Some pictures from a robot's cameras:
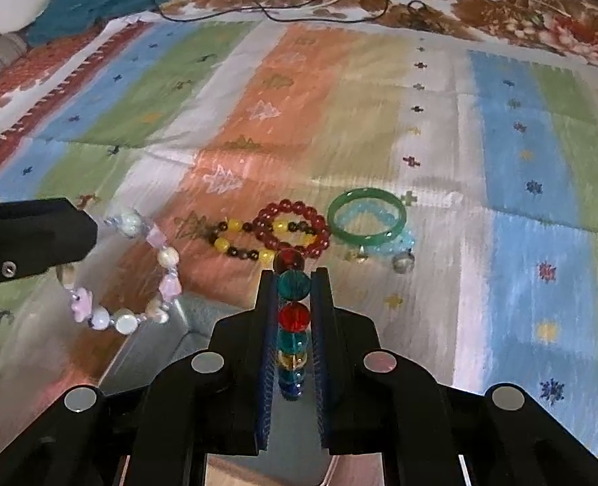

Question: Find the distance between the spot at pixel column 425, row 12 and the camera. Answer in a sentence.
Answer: The spot at pixel column 425, row 12 is at a depth of 67.8 centimeters.

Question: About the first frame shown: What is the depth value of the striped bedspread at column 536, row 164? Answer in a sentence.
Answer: Along the camera's viewing axis, the striped bedspread at column 536, row 164 is 41.2 centimeters out.

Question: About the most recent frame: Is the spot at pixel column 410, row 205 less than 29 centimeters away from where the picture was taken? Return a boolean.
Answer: false

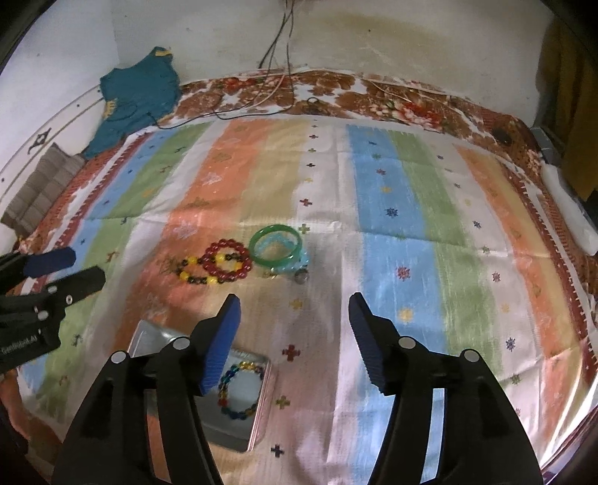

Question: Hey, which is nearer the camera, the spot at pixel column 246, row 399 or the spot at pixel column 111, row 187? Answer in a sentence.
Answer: Of the two, the spot at pixel column 246, row 399 and the spot at pixel column 111, row 187, the one nearest the camera is the spot at pixel column 246, row 399.

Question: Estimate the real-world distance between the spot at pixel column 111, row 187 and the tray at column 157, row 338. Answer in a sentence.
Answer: The vector from the spot at pixel column 111, row 187 to the tray at column 157, row 338 has a length of 45.6 centimeters.

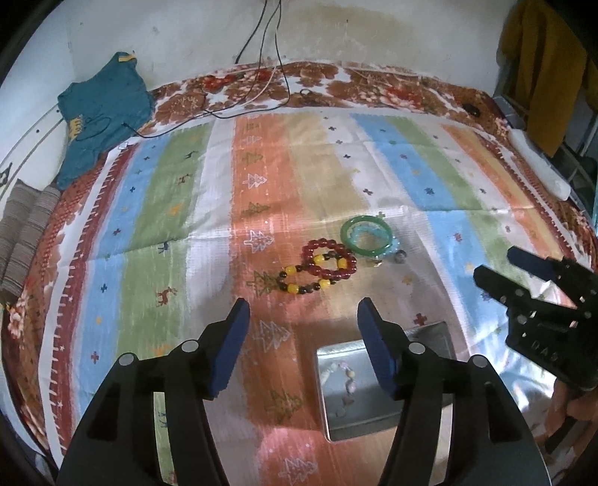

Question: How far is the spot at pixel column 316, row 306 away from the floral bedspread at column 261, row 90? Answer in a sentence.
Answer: The distance from the spot at pixel column 316, row 306 to the floral bedspread at column 261, row 90 is 69.3 centimeters.

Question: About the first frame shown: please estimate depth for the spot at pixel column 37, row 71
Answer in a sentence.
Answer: The z-distance from the camera to the spot at pixel column 37, row 71 is 62.0 centimeters.

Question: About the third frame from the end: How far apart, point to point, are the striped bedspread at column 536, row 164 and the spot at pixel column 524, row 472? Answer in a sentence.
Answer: The 3D distance between the striped bedspread at column 536, row 164 and the spot at pixel column 524, row 472 comes to 44.8 centimeters.

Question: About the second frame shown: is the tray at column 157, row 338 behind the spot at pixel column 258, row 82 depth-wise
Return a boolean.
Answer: false

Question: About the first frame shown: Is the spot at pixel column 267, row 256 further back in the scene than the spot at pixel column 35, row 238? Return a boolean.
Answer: true

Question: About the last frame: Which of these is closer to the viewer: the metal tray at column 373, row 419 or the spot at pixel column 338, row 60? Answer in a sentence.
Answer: Looking at the metal tray at column 373, row 419 and the spot at pixel column 338, row 60, what sits nearer the lens is the metal tray at column 373, row 419.

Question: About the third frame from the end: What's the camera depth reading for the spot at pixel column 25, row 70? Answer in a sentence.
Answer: The distance between the lens and the spot at pixel column 25, row 70 is 62.8 centimeters.

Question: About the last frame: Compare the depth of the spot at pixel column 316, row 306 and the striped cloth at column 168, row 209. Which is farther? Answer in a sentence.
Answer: Between the spot at pixel column 316, row 306 and the striped cloth at column 168, row 209, the more distant from the lens is the striped cloth at column 168, row 209.

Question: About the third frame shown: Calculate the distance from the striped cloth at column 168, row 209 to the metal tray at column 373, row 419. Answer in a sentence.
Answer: The distance from the striped cloth at column 168, row 209 to the metal tray at column 373, row 419 is 42.9 centimeters.

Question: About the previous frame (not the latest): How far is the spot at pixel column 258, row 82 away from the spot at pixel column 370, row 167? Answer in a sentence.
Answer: The segment joining the spot at pixel column 258, row 82 and the spot at pixel column 370, row 167 has a length of 63.4 centimeters.

